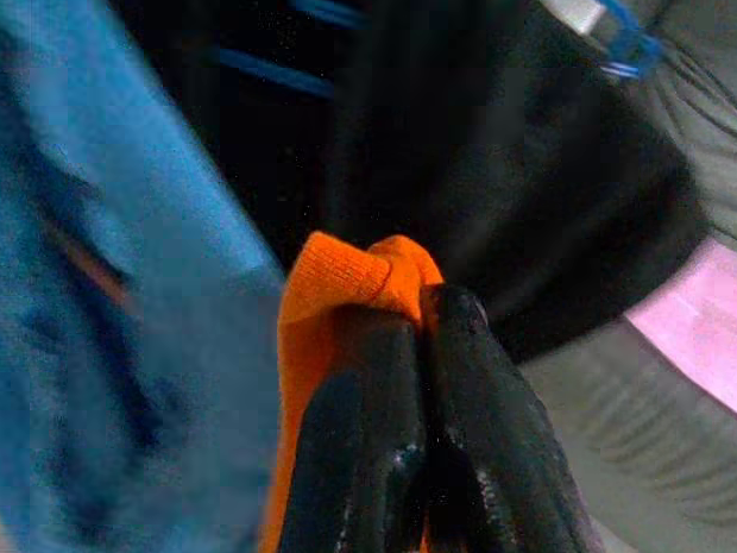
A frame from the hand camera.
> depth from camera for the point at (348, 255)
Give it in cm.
about 7.6 cm
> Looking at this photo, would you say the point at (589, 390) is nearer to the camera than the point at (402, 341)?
no
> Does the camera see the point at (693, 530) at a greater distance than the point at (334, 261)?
yes
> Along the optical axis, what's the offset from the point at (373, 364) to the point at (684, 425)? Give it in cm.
about 45.9 cm
